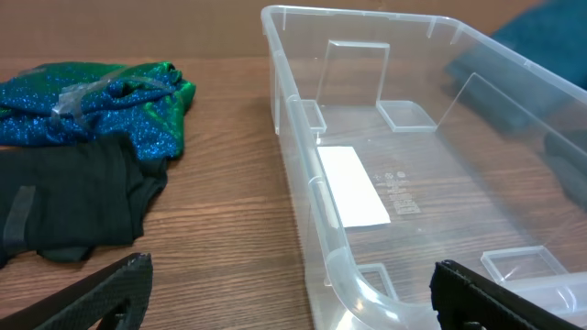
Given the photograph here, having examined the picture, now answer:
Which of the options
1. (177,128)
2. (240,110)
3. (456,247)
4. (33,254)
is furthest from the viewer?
(240,110)

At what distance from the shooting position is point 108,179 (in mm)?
267

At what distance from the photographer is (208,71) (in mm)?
521

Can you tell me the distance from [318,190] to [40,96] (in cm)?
34.8

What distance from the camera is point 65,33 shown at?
494mm

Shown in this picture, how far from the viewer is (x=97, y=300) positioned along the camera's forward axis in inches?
2.75

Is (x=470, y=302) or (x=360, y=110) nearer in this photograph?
(x=470, y=302)

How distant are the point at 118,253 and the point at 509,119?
428 millimetres

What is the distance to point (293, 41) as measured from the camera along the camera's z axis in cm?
38.8

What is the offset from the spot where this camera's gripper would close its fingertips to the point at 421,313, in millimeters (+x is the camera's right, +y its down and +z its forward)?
(48, 21, 14)

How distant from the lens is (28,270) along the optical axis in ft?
0.76

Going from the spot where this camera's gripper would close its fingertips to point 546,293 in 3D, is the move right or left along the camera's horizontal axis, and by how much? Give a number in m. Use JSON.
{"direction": "right", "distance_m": 0.123}

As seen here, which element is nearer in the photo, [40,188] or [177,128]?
[40,188]

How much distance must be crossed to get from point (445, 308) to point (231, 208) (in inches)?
9.33

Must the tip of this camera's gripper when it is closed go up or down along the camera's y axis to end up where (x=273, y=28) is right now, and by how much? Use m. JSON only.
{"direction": "up", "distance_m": 0.177}

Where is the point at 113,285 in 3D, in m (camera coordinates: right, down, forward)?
(-0.046, 0.031, 0.075)

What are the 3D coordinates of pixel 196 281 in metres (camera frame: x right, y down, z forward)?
(-0.079, 0.094, 0.240)

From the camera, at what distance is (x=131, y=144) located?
0.31 meters

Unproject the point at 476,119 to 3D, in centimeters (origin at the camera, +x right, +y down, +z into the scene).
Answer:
(23.7, -6.0, 38.6)

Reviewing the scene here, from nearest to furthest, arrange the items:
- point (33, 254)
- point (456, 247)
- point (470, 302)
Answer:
point (470, 302)
point (33, 254)
point (456, 247)

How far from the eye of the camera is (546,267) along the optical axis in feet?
0.92

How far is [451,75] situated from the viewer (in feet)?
1.39

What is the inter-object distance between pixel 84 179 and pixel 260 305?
0.19m

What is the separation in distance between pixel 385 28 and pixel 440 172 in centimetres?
20.6

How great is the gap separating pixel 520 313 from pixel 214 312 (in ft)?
0.69

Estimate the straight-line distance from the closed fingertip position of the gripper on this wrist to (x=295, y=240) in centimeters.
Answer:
18.7

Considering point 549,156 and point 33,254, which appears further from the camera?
point 549,156
